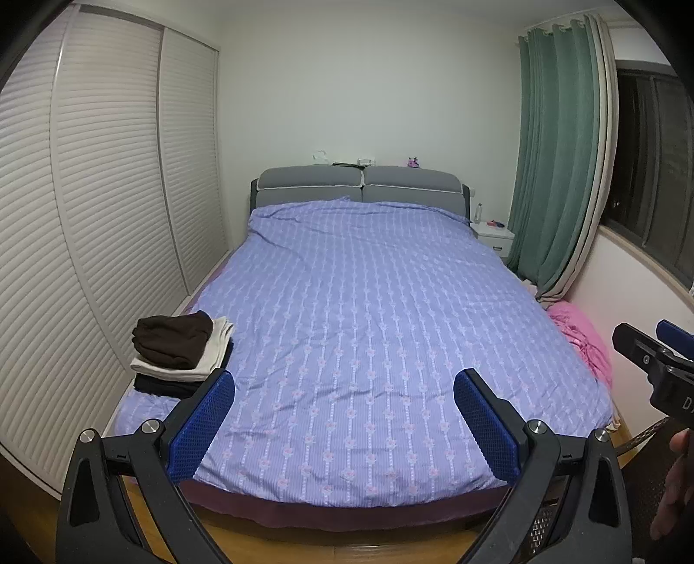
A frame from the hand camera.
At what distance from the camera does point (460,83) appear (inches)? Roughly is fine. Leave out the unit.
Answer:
67
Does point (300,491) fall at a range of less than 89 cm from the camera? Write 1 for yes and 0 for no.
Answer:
1
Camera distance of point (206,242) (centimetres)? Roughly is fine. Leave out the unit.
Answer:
219
